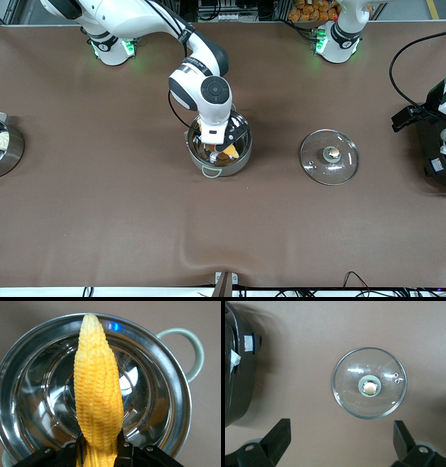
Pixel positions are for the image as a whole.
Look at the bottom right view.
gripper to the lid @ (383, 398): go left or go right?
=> right
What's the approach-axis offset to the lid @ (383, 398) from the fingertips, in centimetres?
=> 40 centimetres
